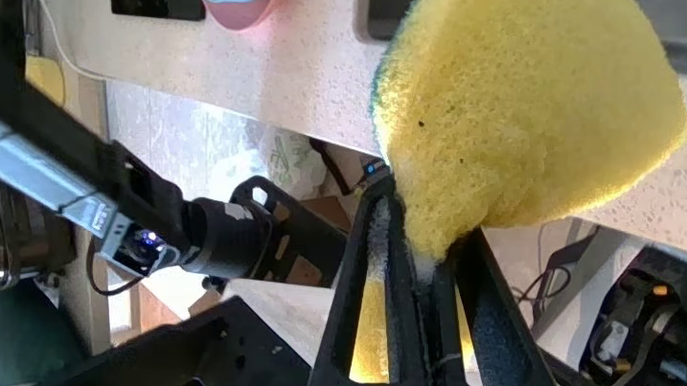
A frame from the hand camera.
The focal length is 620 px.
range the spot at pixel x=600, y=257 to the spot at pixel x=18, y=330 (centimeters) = 136.4
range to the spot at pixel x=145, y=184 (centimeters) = 59.0
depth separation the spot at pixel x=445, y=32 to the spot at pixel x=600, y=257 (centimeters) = 101.6
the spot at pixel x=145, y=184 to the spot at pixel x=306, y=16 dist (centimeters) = 22.8
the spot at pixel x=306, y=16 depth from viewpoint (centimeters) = 62.7
